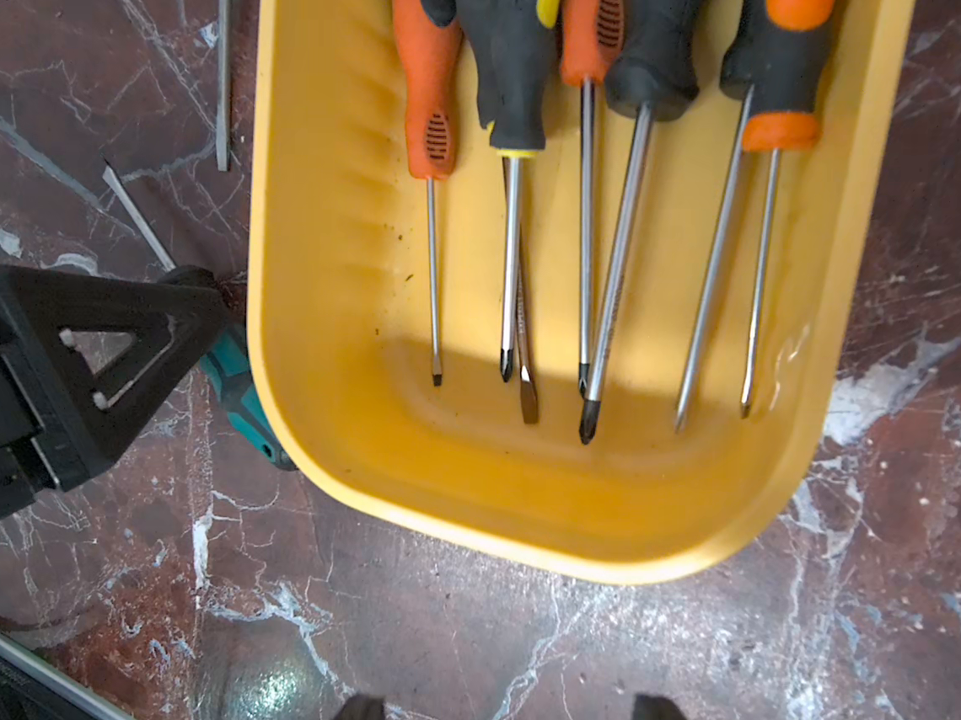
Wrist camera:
Q1. Pick true or false: the teal-handled screwdriver seen at column 228, row 367 is to the left of the green-handled screwdriver seen at column 655, row 93.
[a] true
[b] false
A1. a

Q2. Which image direction, left or right, takes a centred tool toward the green-handled screwdriver seen at column 655, row 93?
[a] right
[b] left
A2. a

Q3. For a time-of-flight sensor at the lens, would the teal-handled screwdriver seen at column 228, row 367 or the green-handled screwdriver seen at column 655, row 93 return its echo earlier? Pick the green-handled screwdriver seen at column 655, row 93 or the teal-handled screwdriver seen at column 228, row 367.
[a] the green-handled screwdriver
[b] the teal-handled screwdriver
A3. a

